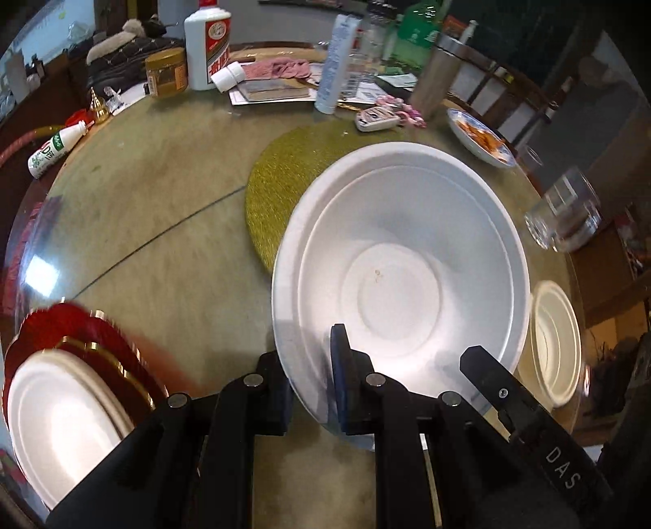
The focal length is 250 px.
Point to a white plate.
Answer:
(61,423)

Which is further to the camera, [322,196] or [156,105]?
[156,105]

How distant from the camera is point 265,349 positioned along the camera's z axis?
0.199 m

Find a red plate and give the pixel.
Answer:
[73,330]

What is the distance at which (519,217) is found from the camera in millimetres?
359

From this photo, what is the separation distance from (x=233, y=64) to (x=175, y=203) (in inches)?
9.90

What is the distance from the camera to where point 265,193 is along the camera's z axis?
0.244m

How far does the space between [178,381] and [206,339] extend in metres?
0.047

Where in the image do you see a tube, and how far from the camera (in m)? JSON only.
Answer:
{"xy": [336, 61], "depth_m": 0.250}

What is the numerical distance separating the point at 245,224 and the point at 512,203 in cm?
49.4

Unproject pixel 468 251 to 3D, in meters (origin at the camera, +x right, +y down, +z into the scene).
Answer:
(0.102, -0.010, 0.141)

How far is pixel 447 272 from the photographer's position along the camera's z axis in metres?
0.153

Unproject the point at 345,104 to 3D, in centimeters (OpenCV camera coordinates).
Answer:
(5.3, -26.6, 34.9)

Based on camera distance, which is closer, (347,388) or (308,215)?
(347,388)

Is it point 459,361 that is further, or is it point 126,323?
point 126,323

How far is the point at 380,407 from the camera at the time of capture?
0.066 metres

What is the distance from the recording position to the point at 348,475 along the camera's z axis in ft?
0.523

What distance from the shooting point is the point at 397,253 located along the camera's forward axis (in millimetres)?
154

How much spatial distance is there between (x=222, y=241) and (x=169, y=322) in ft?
0.307

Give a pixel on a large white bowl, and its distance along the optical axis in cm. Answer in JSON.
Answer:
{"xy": [401, 261], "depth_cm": 15.4}

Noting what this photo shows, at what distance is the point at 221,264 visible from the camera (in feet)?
0.736
